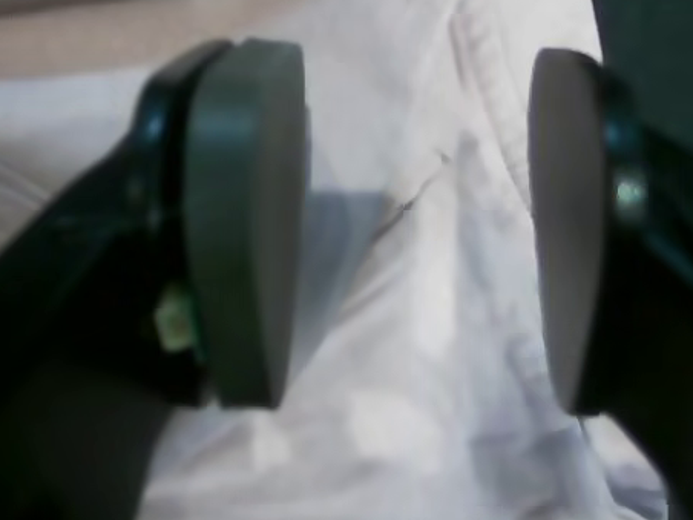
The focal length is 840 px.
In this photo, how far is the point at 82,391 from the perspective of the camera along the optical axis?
7.6 cm

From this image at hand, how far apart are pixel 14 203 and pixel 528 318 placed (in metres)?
0.106

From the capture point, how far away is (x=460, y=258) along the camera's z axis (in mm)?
181

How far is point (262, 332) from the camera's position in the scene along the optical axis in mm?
91

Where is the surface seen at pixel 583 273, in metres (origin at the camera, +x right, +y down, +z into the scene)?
(0.026, 0.001, 0.090)

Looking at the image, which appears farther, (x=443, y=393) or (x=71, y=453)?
(x=443, y=393)

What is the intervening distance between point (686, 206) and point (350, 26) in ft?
0.327

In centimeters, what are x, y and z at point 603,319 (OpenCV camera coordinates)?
(2.7, 0.6, 8.7)

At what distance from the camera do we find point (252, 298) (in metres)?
0.088

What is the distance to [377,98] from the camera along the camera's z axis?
0.169 m

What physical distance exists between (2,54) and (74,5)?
1.5 centimetres

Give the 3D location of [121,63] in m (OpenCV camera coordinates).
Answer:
(-0.041, -0.037, 0.156)

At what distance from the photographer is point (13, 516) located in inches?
2.68

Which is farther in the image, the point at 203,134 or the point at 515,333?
the point at 515,333

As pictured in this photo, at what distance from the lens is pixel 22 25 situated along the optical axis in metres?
0.148

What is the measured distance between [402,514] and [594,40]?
11.3 centimetres

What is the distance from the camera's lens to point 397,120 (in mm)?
171

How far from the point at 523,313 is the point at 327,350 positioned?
43 mm

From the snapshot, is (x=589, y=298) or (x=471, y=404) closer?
(x=589, y=298)

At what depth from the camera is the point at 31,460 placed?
6.9cm

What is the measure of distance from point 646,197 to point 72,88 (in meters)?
0.112
